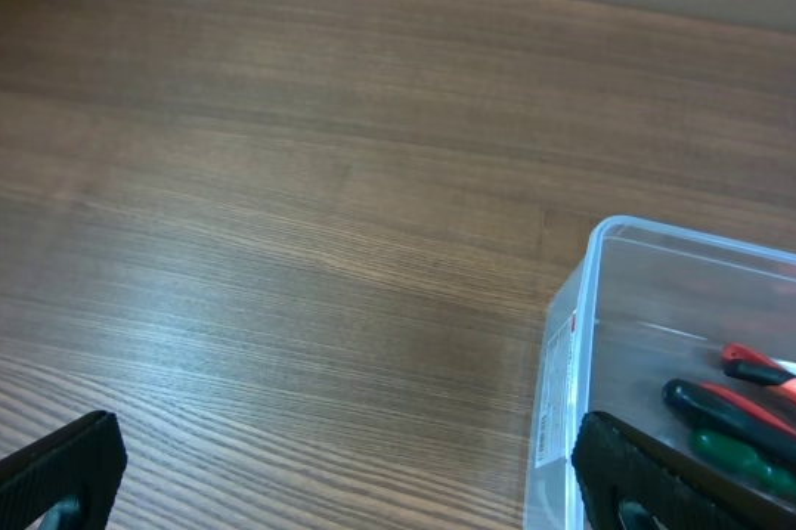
Work out how far the gripper fingertips are from the green screwdriver at pixel (x=728, y=453).

31.2 cm

In this wrist-cam shot, is the container at pixel (x=672, y=291) on the left or the right side of the fingers?

Right

how far ahead of the gripper tips is the container at pixel (x=672, y=291) along its axis

19.3 cm

